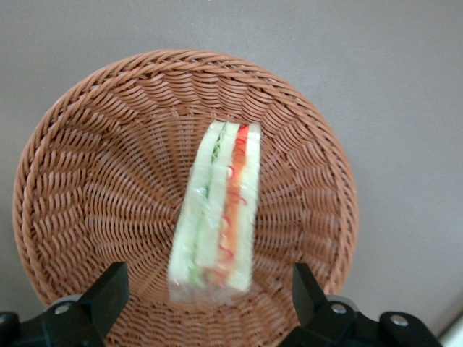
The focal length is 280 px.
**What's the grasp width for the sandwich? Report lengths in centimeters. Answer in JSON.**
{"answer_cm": 5.3}

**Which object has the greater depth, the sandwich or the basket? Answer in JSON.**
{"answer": "basket"}

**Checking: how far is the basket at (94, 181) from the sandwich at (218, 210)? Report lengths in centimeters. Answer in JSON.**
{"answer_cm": 15.2}

